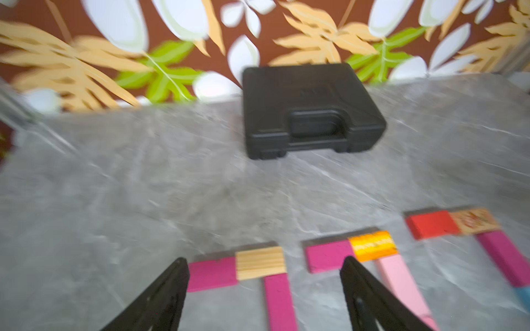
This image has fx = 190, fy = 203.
Aligning the claw with the deeper pink block @ column 210, row 274 in the gripper frame takes 2 inches to the left and 5 inches down.
The side-to-side move that centers the gripper on the red block @ column 435, row 224 is 9 inches to the right.
For the fingertips to be even with the wooden monkey block @ column 262, row 262, the arm must advance 4 inches.
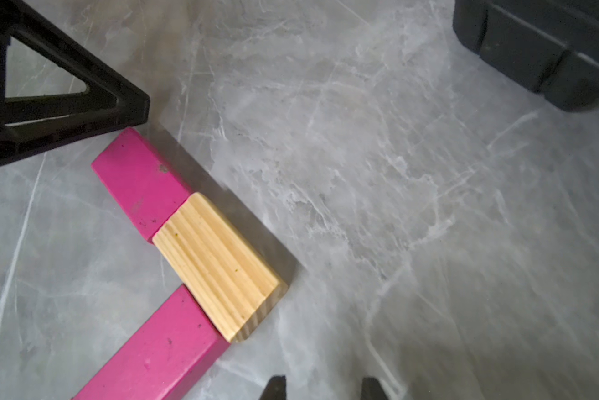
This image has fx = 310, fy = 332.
Aligning the claw with the pink block @ column 138, row 177 in the gripper frame takes 4 inches to the left and 1 inch up.
For the fingertips to be even with the pink block @ column 138, row 177, the arm must advance 3 inches.
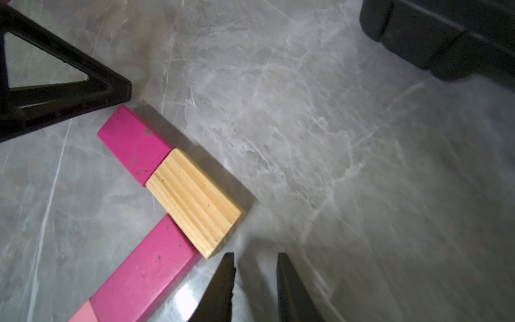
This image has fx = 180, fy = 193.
Aligning the claw with the magenta block @ column 138, row 146 in the gripper frame takes 3 inches to the left and 2 inches up.
For the fingertips to be even with the magenta block @ column 138, row 146, the arm must advance 2 inches.
